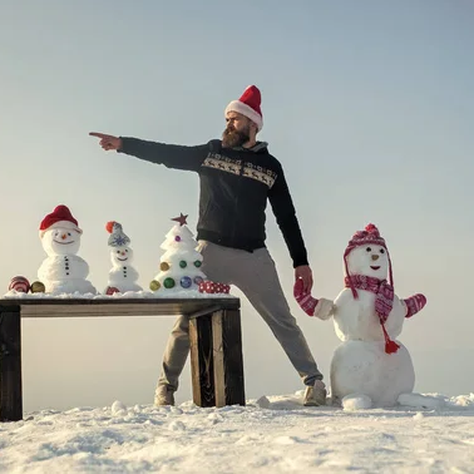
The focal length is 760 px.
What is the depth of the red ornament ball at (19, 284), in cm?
550.0
